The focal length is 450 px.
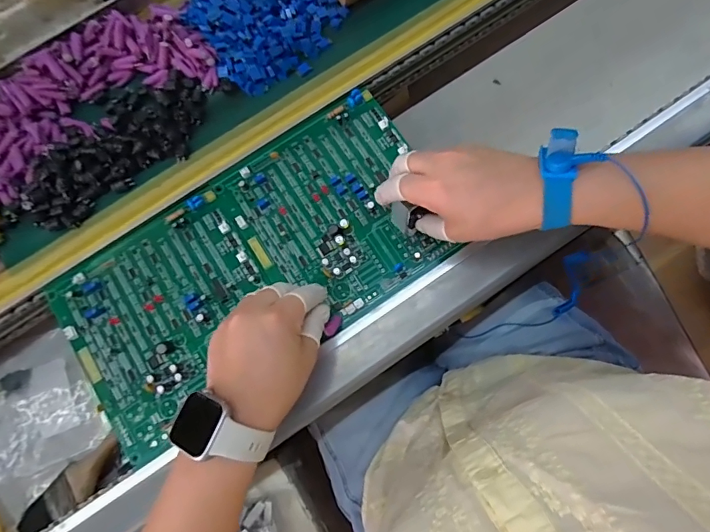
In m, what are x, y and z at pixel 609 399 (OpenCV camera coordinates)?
(0.167, 0.087, 0.277)

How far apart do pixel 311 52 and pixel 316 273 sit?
21.6 cm

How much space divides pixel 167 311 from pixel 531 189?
32.9 centimetres

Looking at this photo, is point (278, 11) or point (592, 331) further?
point (592, 331)

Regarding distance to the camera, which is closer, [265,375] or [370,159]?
[265,375]

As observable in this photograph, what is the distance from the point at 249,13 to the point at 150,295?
0.928 ft

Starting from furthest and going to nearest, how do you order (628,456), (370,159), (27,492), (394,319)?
1. (27,492)
2. (370,159)
3. (394,319)
4. (628,456)

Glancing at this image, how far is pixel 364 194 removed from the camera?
412 mm

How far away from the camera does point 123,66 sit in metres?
0.460

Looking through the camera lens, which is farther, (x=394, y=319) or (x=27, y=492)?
(x=27, y=492)

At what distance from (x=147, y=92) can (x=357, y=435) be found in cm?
42.6

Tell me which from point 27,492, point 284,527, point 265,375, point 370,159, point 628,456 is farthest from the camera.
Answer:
point 284,527

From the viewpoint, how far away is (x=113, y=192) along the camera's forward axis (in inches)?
17.06

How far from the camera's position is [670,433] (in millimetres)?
236

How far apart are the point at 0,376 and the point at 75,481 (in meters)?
0.143

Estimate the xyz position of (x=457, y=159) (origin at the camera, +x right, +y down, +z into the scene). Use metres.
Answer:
(0.074, -0.076, 0.312)

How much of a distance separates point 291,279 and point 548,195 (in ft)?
0.755

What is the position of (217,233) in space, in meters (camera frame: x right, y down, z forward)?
(-0.126, -0.031, 0.430)

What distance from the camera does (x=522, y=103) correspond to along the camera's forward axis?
51.5 centimetres

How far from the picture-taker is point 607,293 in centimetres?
71.5

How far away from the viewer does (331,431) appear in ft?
1.759

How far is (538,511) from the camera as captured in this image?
0.238 metres

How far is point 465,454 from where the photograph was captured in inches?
12.05
